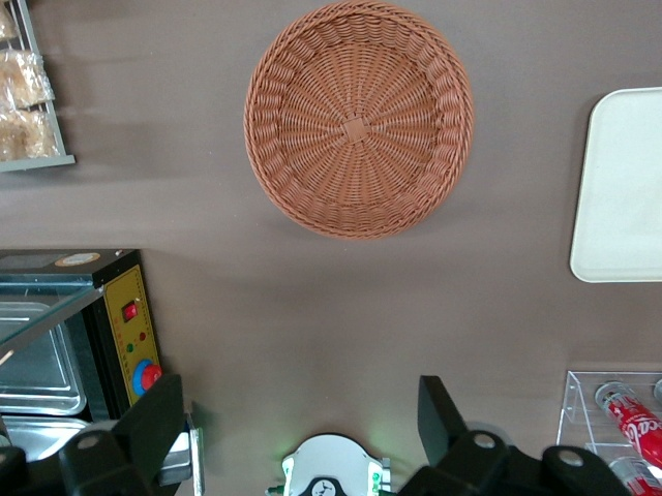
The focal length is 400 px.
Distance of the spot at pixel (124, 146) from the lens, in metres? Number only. 0.607
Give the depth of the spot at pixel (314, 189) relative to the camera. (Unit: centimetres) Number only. 58.2
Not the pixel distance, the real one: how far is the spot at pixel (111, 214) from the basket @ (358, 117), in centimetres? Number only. 42.3
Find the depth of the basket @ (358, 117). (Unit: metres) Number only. 0.548
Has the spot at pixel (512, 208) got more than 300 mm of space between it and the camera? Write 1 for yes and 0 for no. 1
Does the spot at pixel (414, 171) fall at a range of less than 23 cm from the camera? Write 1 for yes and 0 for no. 0
